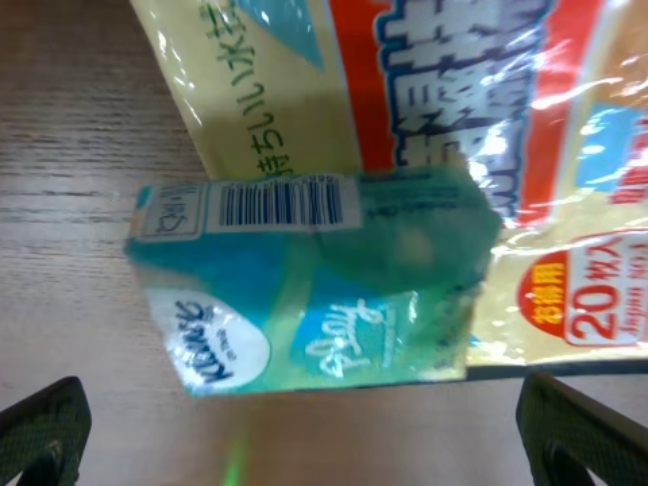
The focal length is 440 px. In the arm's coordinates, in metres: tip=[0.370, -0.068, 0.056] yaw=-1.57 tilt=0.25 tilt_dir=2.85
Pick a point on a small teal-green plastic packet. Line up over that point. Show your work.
Small teal-green plastic packet: at (312, 272)
Where the gripper would land: (304, 368)
Gap right in the image ~ 0.001 m
Gap up in the image ~ 0.029 m
Image right, in the arm's axes = (cos(yaw), sin(yaw)) = (cos(-1.57), sin(-1.57)) = (0.001, -1.000)
Image up, in the arm's axes = (-sin(yaw), cos(yaw)) = (1.000, 0.001)
Move = gap right * image right + gap up * image up = 0.001 * (0.001, -1.000) + 0.029 * (1.000, 0.001) = (0.029, -0.001) m
Goal = tip + move = (0.370, -0.068) + (0.029, -0.001) = (0.399, -0.069) m
Distance to move = sqrt(0.029**2 + (-0.001)**2) = 0.029 m
Lined up before moving (within 0.02 m)? 0.029 >= 0.02, so no
